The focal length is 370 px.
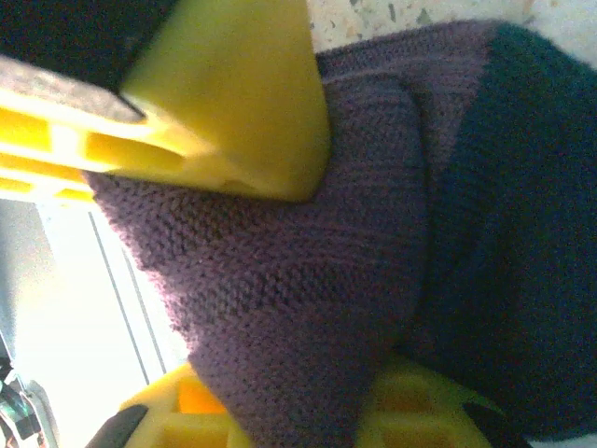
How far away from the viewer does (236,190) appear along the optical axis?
51mm

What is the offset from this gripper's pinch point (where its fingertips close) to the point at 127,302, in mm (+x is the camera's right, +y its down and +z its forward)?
(-101, 9, 116)

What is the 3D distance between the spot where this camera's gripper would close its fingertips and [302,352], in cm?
4.6

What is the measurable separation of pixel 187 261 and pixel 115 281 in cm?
18.6

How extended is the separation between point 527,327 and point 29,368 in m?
0.59

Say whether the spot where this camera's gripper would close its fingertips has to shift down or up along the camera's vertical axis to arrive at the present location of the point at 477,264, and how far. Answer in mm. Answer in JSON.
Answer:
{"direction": "up", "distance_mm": 27}

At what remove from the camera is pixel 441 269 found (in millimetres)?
71

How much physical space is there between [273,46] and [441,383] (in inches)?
2.54

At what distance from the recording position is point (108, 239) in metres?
0.20

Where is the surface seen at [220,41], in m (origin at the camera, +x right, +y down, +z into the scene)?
(-0.008, -0.019, 0.036)

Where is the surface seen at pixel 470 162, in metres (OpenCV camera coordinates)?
(0.028, -0.011, 0.059)

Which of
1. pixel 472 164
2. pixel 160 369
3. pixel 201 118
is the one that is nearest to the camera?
pixel 201 118

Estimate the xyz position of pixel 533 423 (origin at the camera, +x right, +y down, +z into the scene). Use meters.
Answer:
(0.048, 0.041, 0.075)

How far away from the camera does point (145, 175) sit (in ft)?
0.16

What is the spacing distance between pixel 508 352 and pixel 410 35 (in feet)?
0.21

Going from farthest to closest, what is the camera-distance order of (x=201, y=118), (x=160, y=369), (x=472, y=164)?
(x=160, y=369), (x=472, y=164), (x=201, y=118)

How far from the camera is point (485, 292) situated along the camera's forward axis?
7.3 cm

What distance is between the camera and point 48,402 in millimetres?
459

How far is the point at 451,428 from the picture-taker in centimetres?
5.6

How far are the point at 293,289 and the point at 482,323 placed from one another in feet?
0.15

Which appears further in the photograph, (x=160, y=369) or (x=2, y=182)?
(x=160, y=369)

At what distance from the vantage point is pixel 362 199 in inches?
2.18

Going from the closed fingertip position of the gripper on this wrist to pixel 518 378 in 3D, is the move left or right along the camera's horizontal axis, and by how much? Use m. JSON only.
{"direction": "right", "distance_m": 0.044}

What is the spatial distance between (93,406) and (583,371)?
0.37 metres

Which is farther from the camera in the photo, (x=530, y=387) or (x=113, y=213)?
(x=530, y=387)

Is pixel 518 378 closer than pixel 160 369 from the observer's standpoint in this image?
Yes

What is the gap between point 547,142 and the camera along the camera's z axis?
6.1 centimetres
